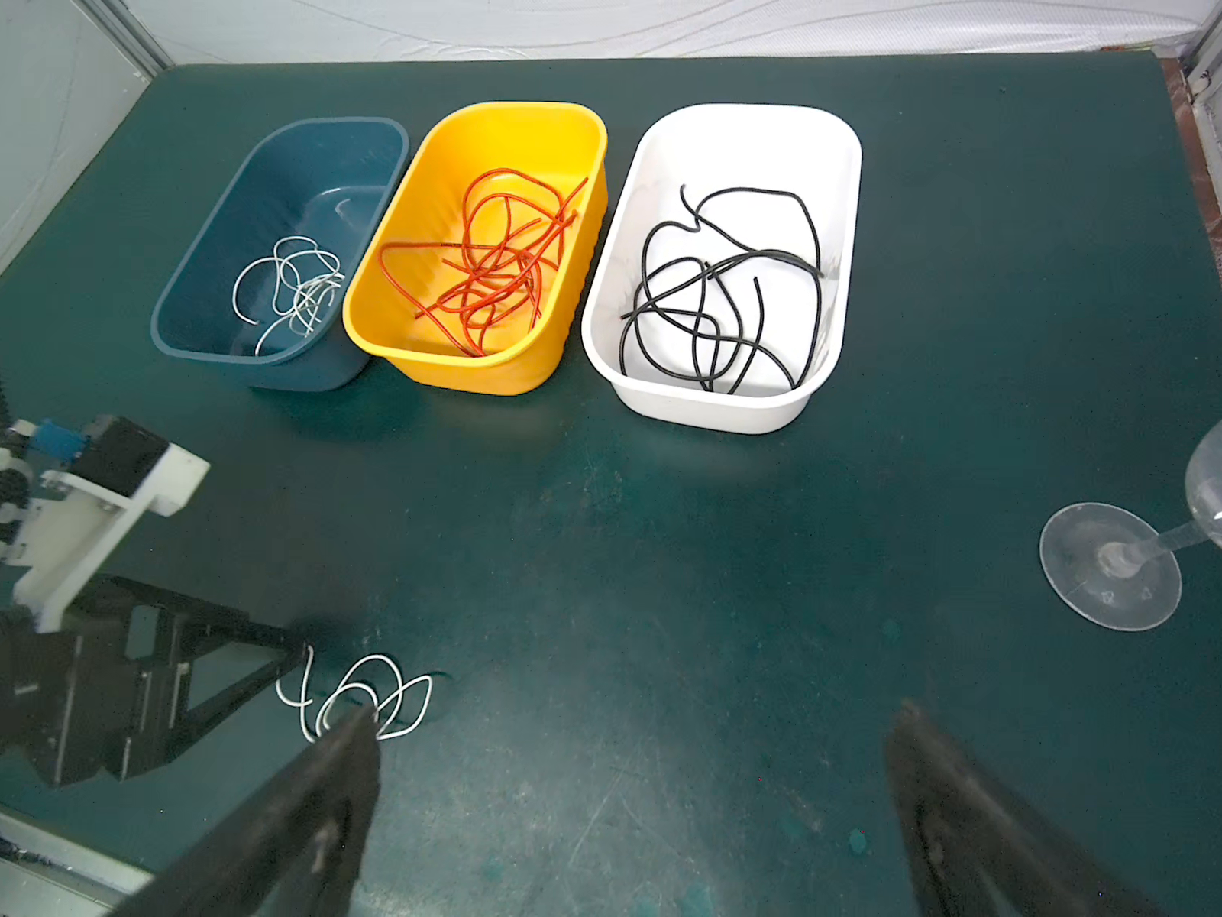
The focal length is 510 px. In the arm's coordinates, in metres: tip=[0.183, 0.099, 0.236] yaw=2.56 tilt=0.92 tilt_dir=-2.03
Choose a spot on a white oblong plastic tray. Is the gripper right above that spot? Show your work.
White oblong plastic tray: pixel (707, 147)
Going straight down, the gripper lands at: (688, 714)
Error right in the image ≈ 0.038 m
Error up in the image ≈ 0.390 m
Image right, in the arm's axes = (cos(yaw), sin(yaw)) = (cos(2.56), sin(2.56)) = (-0.836, 0.549)
Image up, in the arm's axes = (-sin(yaw), cos(yaw)) = (-0.549, -0.836)
Move = error right × image right + error up × image up = 0.038 × (-0.836, 0.549) + 0.390 × (-0.549, -0.836) = (-0.246, -0.305) m
Goal = tip + move = (0.183, 0.099) + (-0.246, -0.305) = (-0.063, -0.206) m
Length of the move = √((-0.246)² + (-0.305)²) = 0.392 m
Lined up (within 0.02 m)? 0.392 ≥ 0.02, so no
